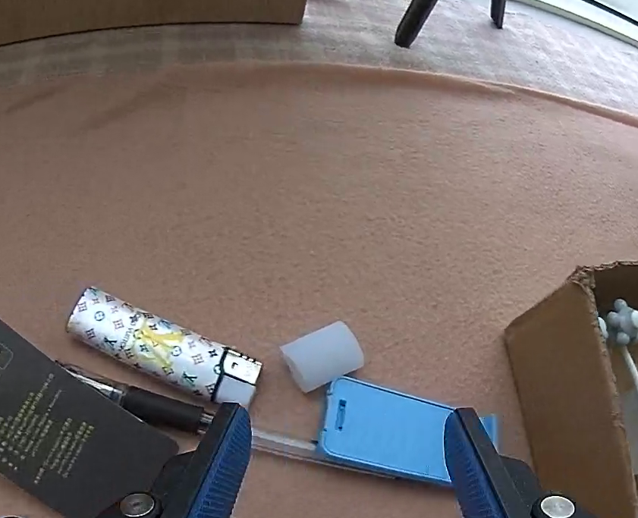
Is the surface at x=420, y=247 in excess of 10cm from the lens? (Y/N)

Y

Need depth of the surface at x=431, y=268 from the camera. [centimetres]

The camera is 23.1cm from the surface at x=431, y=268.

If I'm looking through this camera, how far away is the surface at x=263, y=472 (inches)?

I'd say 6.6in.

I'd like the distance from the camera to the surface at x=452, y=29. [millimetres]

370mm.

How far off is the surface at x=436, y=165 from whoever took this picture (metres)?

0.269m.

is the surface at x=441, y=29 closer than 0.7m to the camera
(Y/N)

Y

